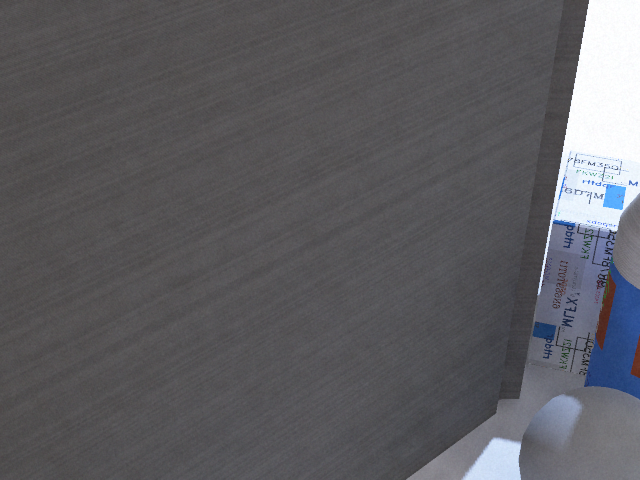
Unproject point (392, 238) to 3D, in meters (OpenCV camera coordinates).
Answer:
(0.024, 0.000, 0.411)

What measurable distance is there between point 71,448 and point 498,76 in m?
0.184

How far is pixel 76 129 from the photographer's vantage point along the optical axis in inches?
11.47

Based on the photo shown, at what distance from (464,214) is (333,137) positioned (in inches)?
3.53

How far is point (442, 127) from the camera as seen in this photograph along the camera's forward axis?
15.92 inches

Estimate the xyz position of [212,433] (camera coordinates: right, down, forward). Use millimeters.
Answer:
(-33, 59, 383)

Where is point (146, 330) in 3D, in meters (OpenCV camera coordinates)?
(-0.047, 0.024, 0.340)

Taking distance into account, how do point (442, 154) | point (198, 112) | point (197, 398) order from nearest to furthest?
point (198, 112), point (197, 398), point (442, 154)

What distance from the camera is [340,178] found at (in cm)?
37.6

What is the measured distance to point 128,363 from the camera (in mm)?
340

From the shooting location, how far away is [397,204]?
1.326 feet

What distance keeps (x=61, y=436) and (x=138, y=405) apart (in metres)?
0.026

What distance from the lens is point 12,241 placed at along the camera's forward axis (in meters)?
0.292

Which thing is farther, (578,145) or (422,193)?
(578,145)

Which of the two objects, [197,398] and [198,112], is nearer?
[198,112]

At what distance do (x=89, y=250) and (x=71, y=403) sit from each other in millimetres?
45

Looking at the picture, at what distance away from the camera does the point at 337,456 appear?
445 millimetres

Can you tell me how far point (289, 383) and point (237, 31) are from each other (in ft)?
0.430

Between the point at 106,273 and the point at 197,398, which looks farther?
the point at 197,398

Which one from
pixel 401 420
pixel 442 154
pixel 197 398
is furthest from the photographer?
pixel 401 420

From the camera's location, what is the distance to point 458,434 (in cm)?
51.0

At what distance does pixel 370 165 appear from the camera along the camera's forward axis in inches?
15.12

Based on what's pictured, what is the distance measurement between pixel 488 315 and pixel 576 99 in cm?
32.7
